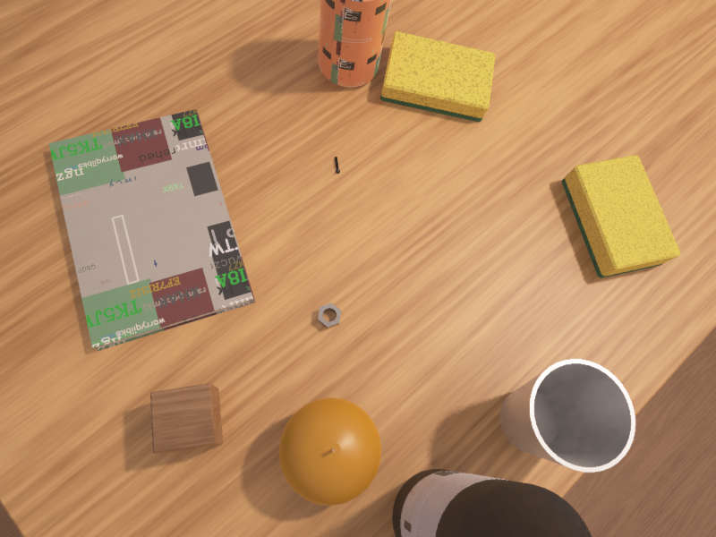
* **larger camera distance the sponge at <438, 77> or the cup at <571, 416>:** The sponge.
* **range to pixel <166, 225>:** 49 centimetres.
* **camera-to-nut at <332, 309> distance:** 48 centimetres.
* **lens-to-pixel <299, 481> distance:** 39 centimetres.
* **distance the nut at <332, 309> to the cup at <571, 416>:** 22 centimetres.
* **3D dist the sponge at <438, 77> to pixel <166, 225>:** 31 centimetres.
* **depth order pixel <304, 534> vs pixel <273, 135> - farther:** Pixel <273, 135>.
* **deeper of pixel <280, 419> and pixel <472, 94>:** Pixel <472, 94>.
